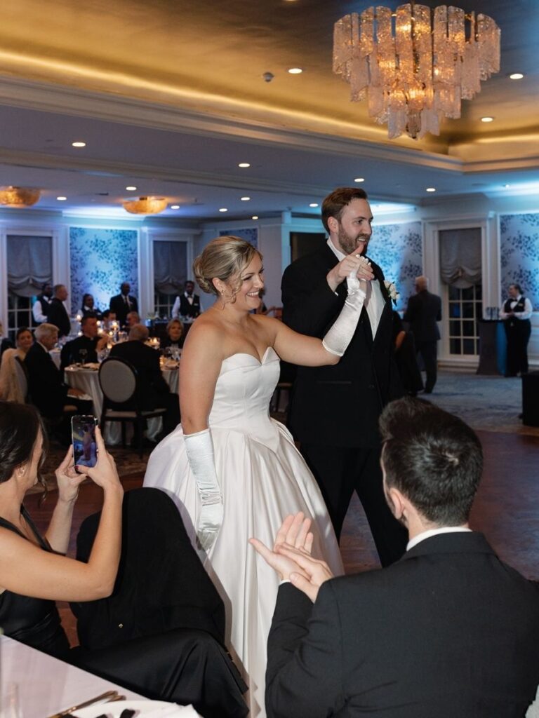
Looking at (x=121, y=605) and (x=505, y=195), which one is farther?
(x=505, y=195)

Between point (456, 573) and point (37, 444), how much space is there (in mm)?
1126

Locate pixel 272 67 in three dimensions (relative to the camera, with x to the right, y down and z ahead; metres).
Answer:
(0.03, -2.70, 7.99)

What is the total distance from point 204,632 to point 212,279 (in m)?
1.29

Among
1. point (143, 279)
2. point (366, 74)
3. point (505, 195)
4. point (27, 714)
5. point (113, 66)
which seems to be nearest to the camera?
point (27, 714)

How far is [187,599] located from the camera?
7.35 ft

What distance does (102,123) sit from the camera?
7.92 meters

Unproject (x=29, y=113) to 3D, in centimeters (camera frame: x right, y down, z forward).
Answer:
(-206, -211, 743)

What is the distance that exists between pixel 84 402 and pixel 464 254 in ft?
30.6

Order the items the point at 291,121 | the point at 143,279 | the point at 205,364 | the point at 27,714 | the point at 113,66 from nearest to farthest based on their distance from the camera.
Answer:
the point at 27,714 < the point at 205,364 < the point at 113,66 < the point at 291,121 < the point at 143,279

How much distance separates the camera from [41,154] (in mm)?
9891

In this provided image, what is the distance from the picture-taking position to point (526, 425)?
8906 millimetres

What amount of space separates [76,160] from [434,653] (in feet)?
31.7

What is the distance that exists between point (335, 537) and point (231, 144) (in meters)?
6.74

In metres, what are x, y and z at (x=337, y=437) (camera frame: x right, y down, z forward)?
(0.26, 0.31, 3.36)

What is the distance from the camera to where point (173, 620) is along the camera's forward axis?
223 cm

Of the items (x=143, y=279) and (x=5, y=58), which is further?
(x=143, y=279)

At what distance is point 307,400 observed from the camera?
3.43 m

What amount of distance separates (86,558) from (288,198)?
41.5ft

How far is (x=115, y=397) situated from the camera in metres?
7.73

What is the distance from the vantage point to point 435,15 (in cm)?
593

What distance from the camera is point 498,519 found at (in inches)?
210

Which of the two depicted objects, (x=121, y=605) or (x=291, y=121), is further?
(x=291, y=121)
